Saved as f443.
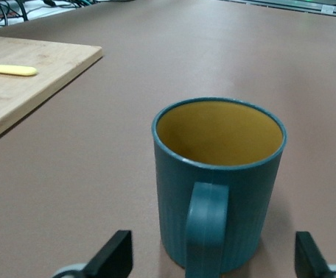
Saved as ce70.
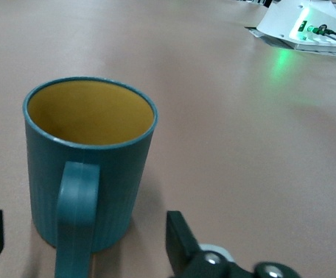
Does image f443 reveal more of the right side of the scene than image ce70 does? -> no
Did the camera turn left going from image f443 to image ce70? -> no
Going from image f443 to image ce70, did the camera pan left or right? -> right
